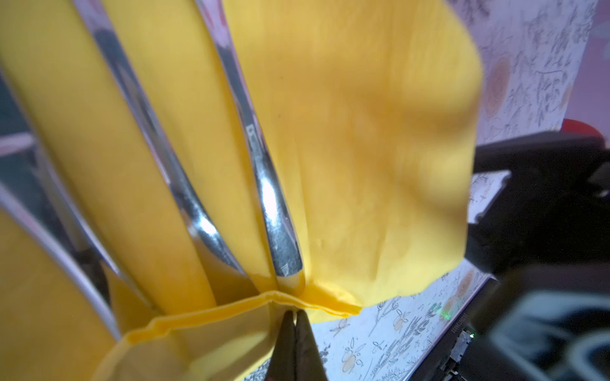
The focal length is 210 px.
farther one between the spot at (533, 127) and the utensils at (284, 244): the spot at (533, 127)
lens-to-spot at (260, 331) distance: 0.084 m
nearer the camera, the spot at (240, 313) or the spot at (460, 292): the spot at (240, 313)
more distant of the spot at (332, 291) / the spot at (446, 312): the spot at (446, 312)
the spot at (188, 163) depth: 0.061 m
est. distance the utensils at (284, 244) to the spot at (188, 163): 0.042 m
